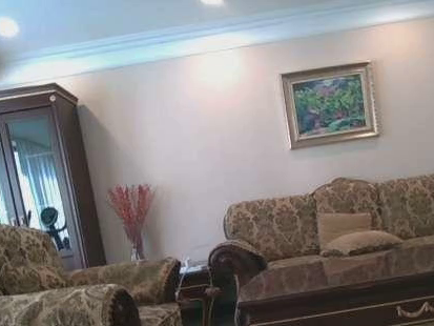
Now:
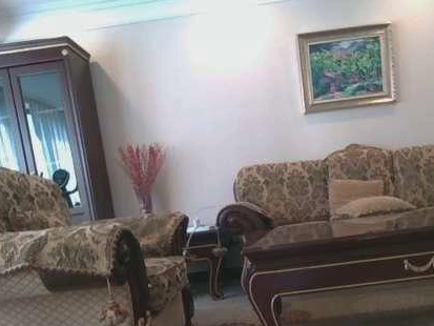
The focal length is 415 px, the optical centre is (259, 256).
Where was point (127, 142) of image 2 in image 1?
[116, 183]
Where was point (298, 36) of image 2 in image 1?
[282, 75]
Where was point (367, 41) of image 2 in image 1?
[348, 79]
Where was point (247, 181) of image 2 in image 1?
[237, 218]
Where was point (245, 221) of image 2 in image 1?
[237, 261]
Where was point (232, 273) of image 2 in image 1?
[225, 310]
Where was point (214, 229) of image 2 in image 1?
[206, 269]
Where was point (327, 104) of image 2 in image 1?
[312, 140]
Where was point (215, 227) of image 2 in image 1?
[207, 267]
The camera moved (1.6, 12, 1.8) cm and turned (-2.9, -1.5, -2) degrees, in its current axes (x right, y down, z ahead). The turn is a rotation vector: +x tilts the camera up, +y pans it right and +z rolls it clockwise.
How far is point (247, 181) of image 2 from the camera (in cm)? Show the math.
Same point in image 1: (237, 218)
Lens distortion: small
Without the rotation = (237, 218) rotated by (2.9, 1.5, 2) degrees = (249, 196)
Parallax in y = 196 - 181 = 15 px
Pixels from centre = 196 - 256 = -60 px
Depth = (focal length * move down - pixels from centre * move ahead) / parallax = (415 * 12 - (-60) * 1.8) / 15 = (4980 - (-108)) / 15 = 5088 / 15 = 339.2 cm
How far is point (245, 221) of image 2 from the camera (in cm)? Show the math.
Same point in image 1: (237, 261)
Lens distortion: small
Without the rotation = (237, 261) rotated by (2.9, 1.5, 2) degrees = (248, 239)
Parallax in y = 239 - 221 = 18 px
Pixels from centre = 239 - 256 = -17 px
Depth = (focal length * move down - pixels from centre * move ahead) / parallax = (415 * 12 - (-17) * 1.8) / 18 = (4980 - (-30.6)) / 18 = 5010.6 / 18 = 278.4 cm
